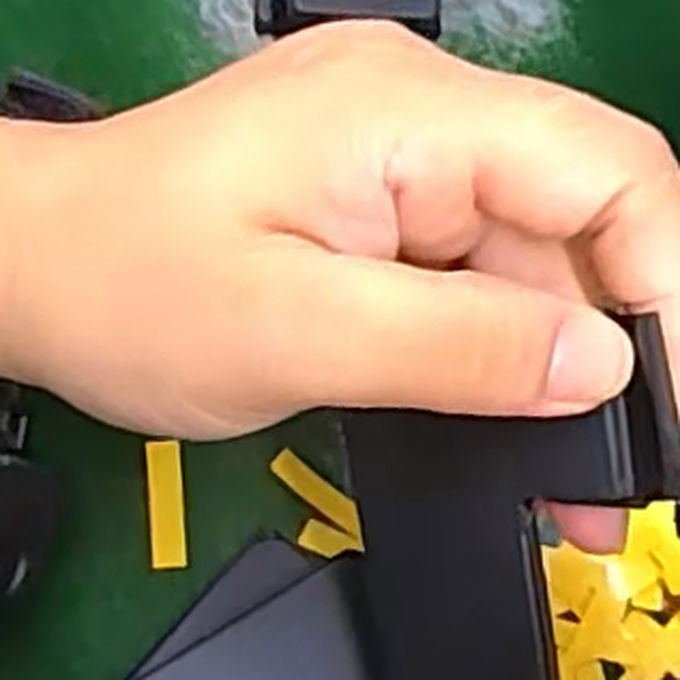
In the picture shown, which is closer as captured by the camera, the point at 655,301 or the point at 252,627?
the point at 655,301

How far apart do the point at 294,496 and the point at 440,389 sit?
11.4 centimetres

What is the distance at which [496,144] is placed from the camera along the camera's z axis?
0.177m

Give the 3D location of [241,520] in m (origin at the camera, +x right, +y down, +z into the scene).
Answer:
(-0.023, 0.041, 0.284)

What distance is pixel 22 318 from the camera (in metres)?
0.189

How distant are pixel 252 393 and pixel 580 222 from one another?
5.3 centimetres

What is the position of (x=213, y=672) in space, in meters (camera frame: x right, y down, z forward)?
(-0.026, 0.069, 0.256)

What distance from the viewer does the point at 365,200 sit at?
0.587ft

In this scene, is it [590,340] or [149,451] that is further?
[149,451]

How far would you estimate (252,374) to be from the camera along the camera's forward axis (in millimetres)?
175

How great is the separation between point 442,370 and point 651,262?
0.112ft

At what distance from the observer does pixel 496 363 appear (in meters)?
0.178

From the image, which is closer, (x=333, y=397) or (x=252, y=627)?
(x=333, y=397)

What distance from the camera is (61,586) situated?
27.4 cm

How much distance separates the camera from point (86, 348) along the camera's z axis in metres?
0.182

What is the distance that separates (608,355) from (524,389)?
14 mm

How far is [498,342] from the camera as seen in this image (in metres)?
0.177

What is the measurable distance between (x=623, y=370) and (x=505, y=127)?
0.040m

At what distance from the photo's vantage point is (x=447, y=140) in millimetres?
177

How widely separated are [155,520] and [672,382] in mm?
135

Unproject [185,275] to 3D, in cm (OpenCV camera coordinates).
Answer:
(-2.1, -0.9, 17.3)
